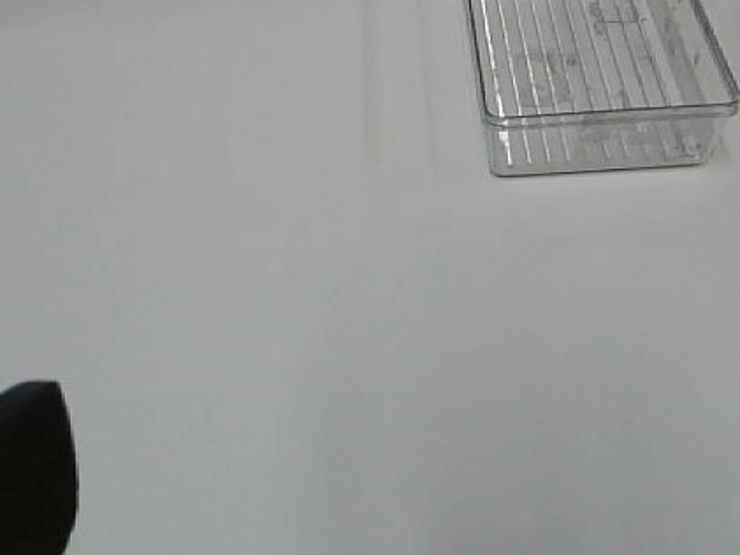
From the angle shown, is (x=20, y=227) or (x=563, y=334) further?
(x=20, y=227)

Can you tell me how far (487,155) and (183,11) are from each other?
0.773ft

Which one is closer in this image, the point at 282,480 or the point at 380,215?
the point at 282,480

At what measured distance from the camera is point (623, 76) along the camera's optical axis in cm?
51.2

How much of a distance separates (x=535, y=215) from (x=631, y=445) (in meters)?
0.133

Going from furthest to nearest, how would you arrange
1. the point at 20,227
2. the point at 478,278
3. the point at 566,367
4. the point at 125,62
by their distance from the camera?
the point at 125,62 → the point at 20,227 → the point at 478,278 → the point at 566,367

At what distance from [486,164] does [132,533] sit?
0.834 feet

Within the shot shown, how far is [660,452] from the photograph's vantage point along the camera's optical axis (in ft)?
1.224

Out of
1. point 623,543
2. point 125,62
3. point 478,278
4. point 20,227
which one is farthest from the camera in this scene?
point 125,62

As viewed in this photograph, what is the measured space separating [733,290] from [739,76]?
0.158 metres

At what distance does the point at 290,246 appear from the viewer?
0.450m

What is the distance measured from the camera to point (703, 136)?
1.468ft

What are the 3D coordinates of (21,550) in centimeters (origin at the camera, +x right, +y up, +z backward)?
(-4.2, -3.3, -11.1)

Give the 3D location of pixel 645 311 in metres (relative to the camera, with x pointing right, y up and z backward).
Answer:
(0.133, -0.017, -0.414)

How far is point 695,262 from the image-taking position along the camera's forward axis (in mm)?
429

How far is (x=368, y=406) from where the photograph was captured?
15.55 inches

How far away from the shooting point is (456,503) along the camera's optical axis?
36.7 centimetres

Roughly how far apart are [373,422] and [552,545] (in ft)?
0.299

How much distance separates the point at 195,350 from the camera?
0.419 meters

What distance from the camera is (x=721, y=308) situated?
413 mm

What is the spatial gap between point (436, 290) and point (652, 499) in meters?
0.137

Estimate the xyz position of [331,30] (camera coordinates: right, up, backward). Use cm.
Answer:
(-2.5, 15.9, -55.2)
